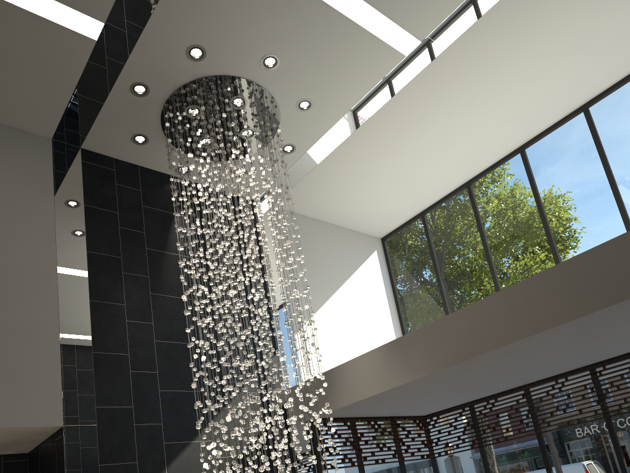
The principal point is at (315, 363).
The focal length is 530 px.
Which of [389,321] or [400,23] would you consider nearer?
[400,23]

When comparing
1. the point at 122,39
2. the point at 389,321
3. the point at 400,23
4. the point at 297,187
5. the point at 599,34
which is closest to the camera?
the point at 122,39

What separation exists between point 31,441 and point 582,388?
621 centimetres

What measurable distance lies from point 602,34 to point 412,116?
81.2 inches

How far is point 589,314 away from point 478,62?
3.20m

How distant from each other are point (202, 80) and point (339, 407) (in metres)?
3.77

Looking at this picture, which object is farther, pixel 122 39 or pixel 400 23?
pixel 400 23

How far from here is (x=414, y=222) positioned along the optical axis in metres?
8.60

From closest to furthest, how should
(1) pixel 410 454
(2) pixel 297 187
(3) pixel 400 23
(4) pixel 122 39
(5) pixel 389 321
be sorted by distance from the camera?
(4) pixel 122 39, (3) pixel 400 23, (2) pixel 297 187, (1) pixel 410 454, (5) pixel 389 321

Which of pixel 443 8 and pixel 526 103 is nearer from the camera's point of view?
pixel 443 8

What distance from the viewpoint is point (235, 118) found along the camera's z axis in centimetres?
532

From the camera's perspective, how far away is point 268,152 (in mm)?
5971

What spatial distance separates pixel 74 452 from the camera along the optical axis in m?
4.85

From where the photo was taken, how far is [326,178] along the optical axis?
7202mm

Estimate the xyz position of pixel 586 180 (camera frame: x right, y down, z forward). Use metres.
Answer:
(3.36, -2.27, 6.57)

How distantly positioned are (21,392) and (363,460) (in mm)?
4105

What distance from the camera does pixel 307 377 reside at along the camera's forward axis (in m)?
5.26

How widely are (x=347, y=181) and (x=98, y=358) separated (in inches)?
163

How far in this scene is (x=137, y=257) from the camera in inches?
233

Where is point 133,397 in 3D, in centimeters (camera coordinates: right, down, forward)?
(-184, 34, 537)

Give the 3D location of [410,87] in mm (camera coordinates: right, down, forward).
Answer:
(1047, -3047, 5843)

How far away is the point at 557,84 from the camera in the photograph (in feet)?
20.3

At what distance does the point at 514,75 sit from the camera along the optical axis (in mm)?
5939
